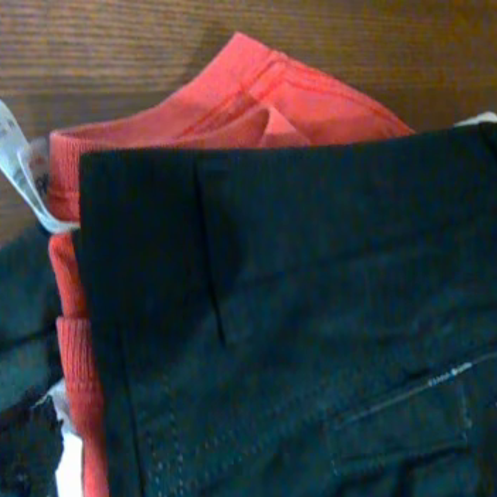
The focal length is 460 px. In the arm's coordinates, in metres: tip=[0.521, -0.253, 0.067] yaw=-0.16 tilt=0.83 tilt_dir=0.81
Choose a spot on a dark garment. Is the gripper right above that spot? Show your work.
Dark garment: at (334, 288)
Going straight down, the gripper lands at: (196, 406)
Gap right in the image: about 0.050 m
Gap up in the image: about 0.036 m
Image right, in the arm's axes = (cos(yaw), sin(yaw)) = (cos(-0.16), sin(-0.16)) = (0.987, -0.159)
Image up, in the arm's axes = (-sin(yaw), cos(yaw)) = (0.159, 0.987)
Move = gap right * image right + gap up * image up = 0.050 * (0.987, -0.159) + 0.036 * (0.159, 0.987) = (0.055, 0.028) m
New position = tip + move = (0.521, -0.253) + (0.055, 0.028) = (0.576, -0.225) m
Length of the move = sqrt(0.055^2 + 0.028^2) = 0.062 m
Lined up (within 0.02 m)? 0.062 >= 0.02, so no
